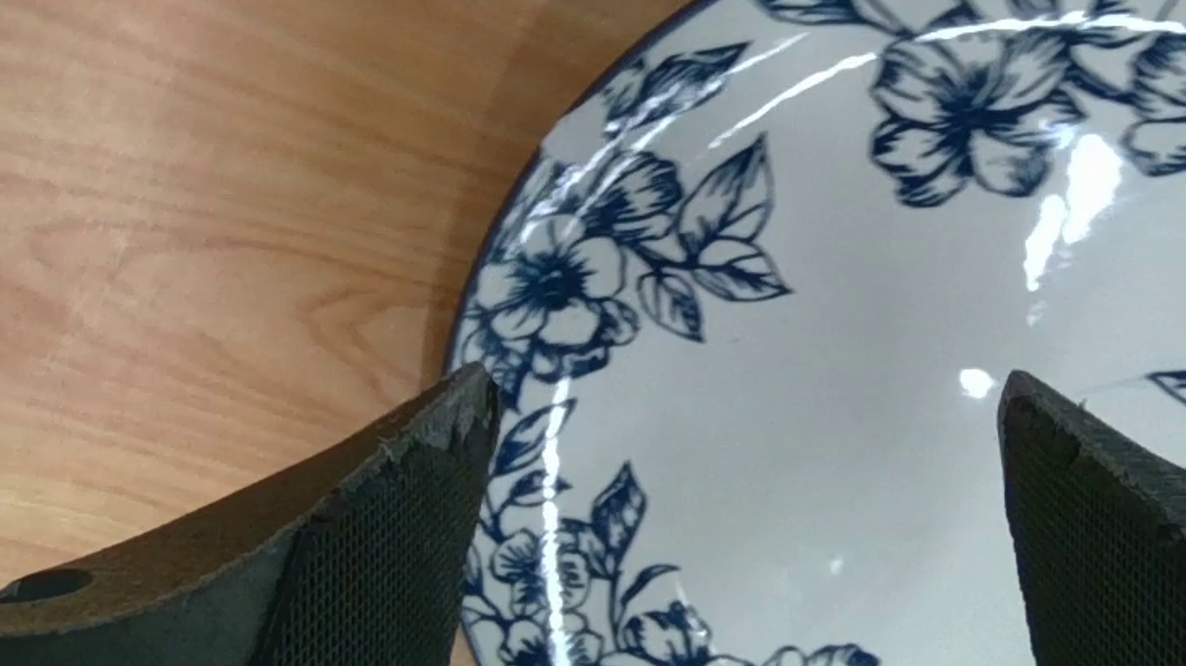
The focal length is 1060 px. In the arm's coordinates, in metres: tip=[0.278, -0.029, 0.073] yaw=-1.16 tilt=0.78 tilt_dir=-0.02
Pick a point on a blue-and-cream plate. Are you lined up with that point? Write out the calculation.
Blue-and-cream plate: pixel (1076, 136)
Spot straight below the gripper: (653, 328)
Offset right in the image: about 0.066 m
Offset up in the image: about 0.036 m
Image right, in the arm's axes = (cos(yaw), sin(yaw)) = (cos(-1.16), sin(-1.16)) = (0.399, -0.917)
Image up, in the arm's axes = (-sin(yaw), cos(yaw)) = (0.917, 0.399)
Move = offset right * image right + offset up * image up = 0.066 * (0.399, -0.917) + 0.036 * (0.917, 0.399) = (0.059, -0.046) m
Goal = tip + move = (0.278, -0.029) + (0.059, -0.046) = (0.337, -0.075) m
Length of the move = sqrt(0.059^2 + (-0.046)^2) = 0.075 m
Lined up (within 0.02 m)? 0.075 >= 0.02, so no
